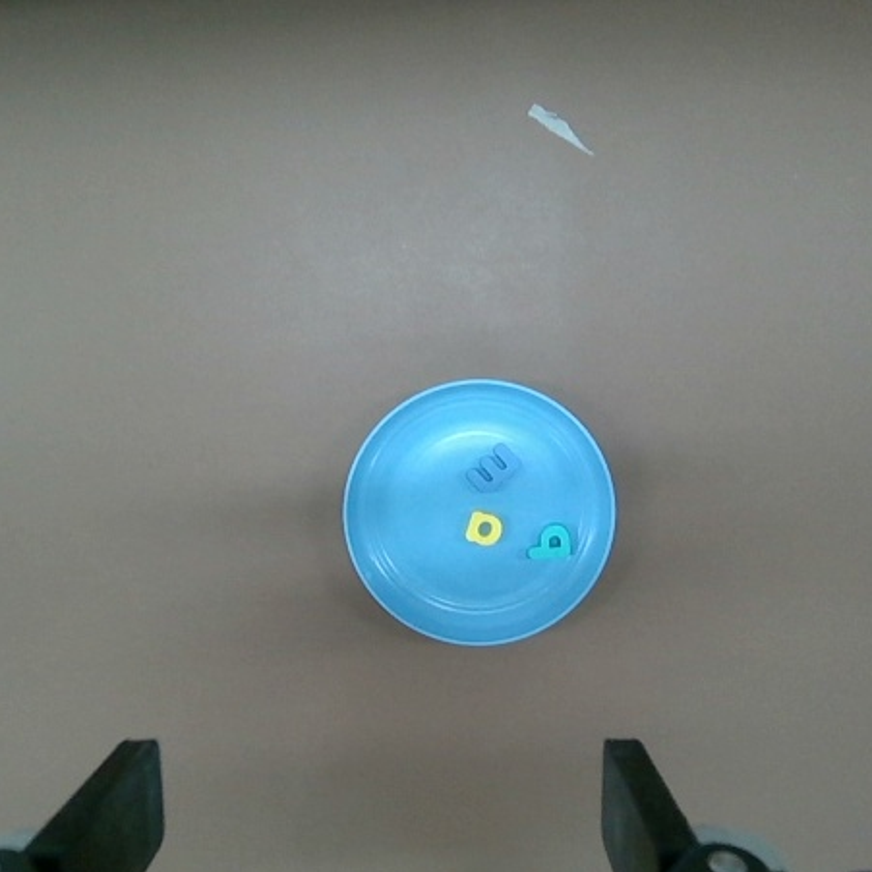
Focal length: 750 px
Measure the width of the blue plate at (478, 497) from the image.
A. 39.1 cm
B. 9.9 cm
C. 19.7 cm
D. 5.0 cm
C.
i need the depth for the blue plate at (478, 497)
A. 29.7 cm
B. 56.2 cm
B.
